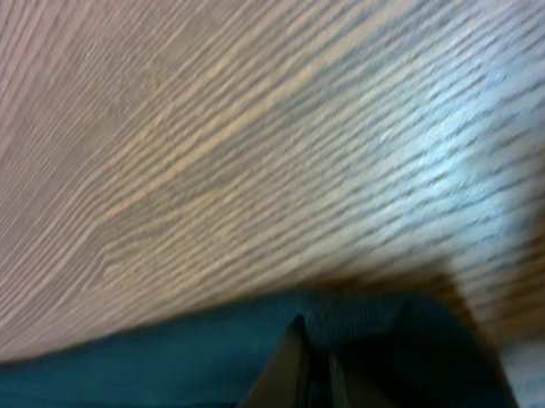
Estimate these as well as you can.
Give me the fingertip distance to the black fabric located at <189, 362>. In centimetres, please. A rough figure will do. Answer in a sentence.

The distance separating the black fabric located at <189, 362> from the fingertips is 8 cm.

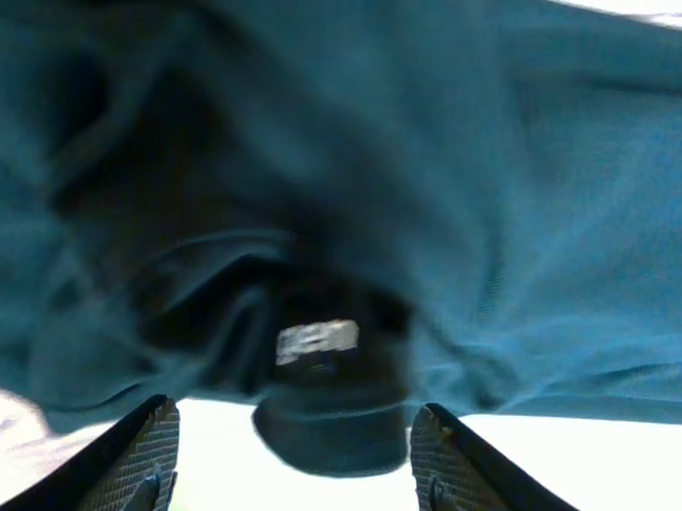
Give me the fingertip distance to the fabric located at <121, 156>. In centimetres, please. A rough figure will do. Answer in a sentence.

The distance separating the fabric located at <121, 156> from the fingertips is 9 cm.

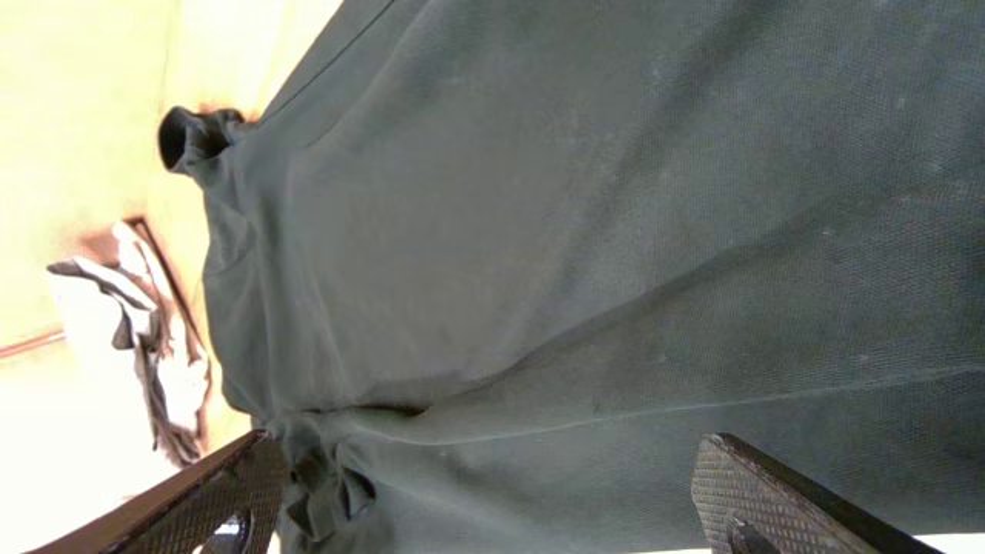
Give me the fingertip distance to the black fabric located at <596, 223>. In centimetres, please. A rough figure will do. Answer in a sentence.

The distance separating the black fabric located at <596, 223> from the fingertips is 11 cm.

